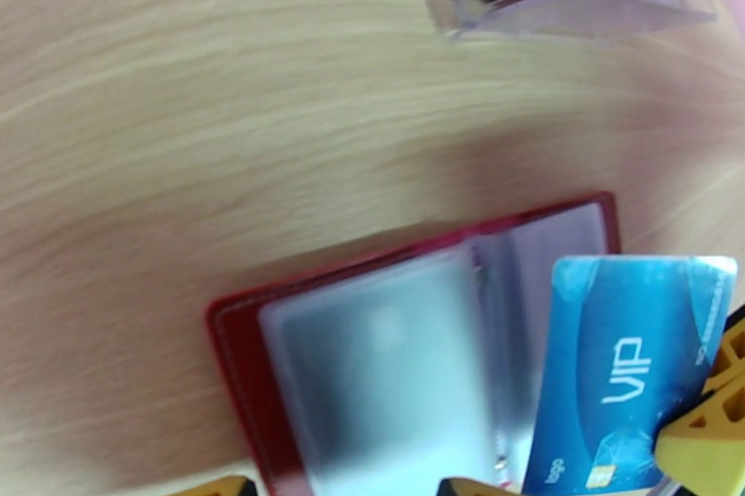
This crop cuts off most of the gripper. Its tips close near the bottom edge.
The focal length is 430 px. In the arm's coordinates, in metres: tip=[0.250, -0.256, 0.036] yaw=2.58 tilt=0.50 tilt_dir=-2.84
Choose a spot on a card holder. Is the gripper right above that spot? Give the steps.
Card holder: at (381, 372)
Where the gripper would land: (321, 454)
Offset right in the image ≈ 0.017 m
Offset up in the image ≈ 0.022 m
Image right, in the arm's axes = (cos(yaw), sin(yaw)) = (cos(2.58), sin(2.58)) = (-0.846, 0.533)
Image up, in the arm's axes = (-sin(yaw), cos(yaw)) = (-0.533, -0.846)
Move = offset right * image right + offset up * image up = 0.017 * (-0.846, 0.533) + 0.022 * (-0.533, -0.846) = (-0.026, -0.010) m
Target = tip + move = (0.250, -0.256) + (-0.026, -0.010) = (0.224, -0.266) m
Length of the move = sqrt((-0.026)^2 + (-0.010)^2) = 0.028 m
Lined up (within 0.02 m)? 0.028 >= 0.02, so no
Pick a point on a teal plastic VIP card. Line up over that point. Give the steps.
Teal plastic VIP card: at (636, 323)
Where the gripper would land: (321, 454)
Offset right in the image ≈ 0.073 m
Offset up in the image ≈ 0.039 m
Image right, in the arm's axes = (cos(yaw), sin(yaw)) = (cos(2.58), sin(2.58)) = (-0.846, 0.533)
Image up, in the arm's axes = (-sin(yaw), cos(yaw)) = (-0.533, -0.846)
Move = offset right * image right + offset up * image up = 0.073 * (-0.846, 0.533) + 0.039 * (-0.533, -0.846) = (-0.083, 0.006) m
Target = tip + move = (0.250, -0.256) + (-0.083, 0.006) = (0.167, -0.250) m
Length of the move = sqrt((-0.083)^2 + 0.006^2) = 0.083 m
Lined up before the move (within 0.02 m)? 0.083 >= 0.02, so no
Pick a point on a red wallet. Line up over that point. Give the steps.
Red wallet: at (240, 325)
Where the gripper would land: (321, 454)
Offset right in the image ≈ -0.019 m
Offset up in the image ≈ 0.036 m
Image right, in the arm's axes = (cos(yaw), sin(yaw)) = (cos(2.58), sin(2.58)) = (-0.846, 0.533)
Image up, in the arm's axes = (-sin(yaw), cos(yaw)) = (-0.533, -0.846)
Move = offset right * image right + offset up * image up = -0.019 * (-0.846, 0.533) + 0.036 * (-0.533, -0.846) = (-0.003, -0.041) m
Target = tip + move = (0.250, -0.256) + (-0.003, -0.041) = (0.247, -0.297) m
Length of the move = sqrt((-0.003)^2 + (-0.041)^2) = 0.041 m
Lined up before the move (within 0.02 m)? 0.041 >= 0.02, so no
